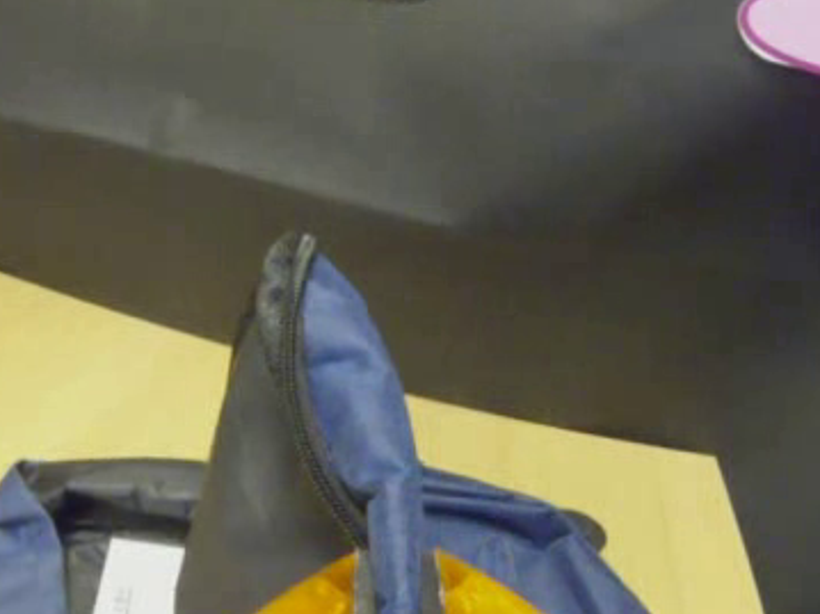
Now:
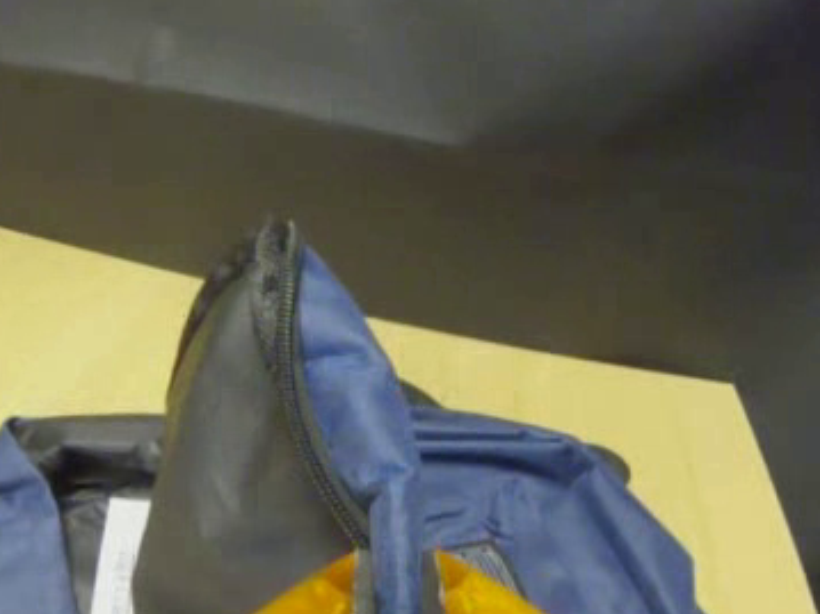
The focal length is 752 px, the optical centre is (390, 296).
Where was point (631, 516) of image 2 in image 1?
[601, 581]
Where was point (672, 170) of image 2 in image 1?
[657, 251]
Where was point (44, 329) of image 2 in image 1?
[54, 379]
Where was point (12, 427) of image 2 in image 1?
[21, 469]
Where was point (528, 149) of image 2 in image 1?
[520, 229]
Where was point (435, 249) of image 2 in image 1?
[429, 321]
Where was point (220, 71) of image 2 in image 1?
[234, 143]
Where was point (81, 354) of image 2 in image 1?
[88, 405]
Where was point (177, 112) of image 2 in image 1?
[191, 180]
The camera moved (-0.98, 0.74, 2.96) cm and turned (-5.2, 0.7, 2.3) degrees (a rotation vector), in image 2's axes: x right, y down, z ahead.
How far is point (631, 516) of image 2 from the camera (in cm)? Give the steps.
Match in image 1: (601, 581)
Lens distortion: too large to triangulate
Depth ≈ 35.3 cm
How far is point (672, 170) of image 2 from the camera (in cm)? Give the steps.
Match in image 1: (657, 251)
Lens distortion: too large to triangulate
Depth ≈ 48.7 cm
